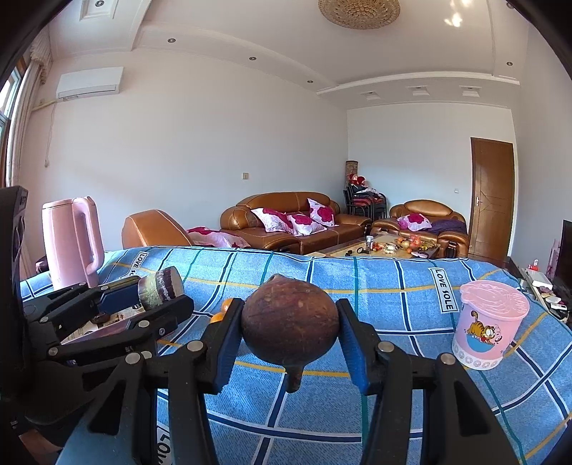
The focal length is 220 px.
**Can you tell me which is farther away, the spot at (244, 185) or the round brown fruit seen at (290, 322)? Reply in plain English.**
Probably the spot at (244, 185).

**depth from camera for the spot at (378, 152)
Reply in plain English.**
Maybe 3.82 metres.

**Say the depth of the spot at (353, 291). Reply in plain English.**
Roughly 0.33 metres from the viewpoint.

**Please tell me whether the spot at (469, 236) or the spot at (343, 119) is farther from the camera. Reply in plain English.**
The farther one is the spot at (343, 119).

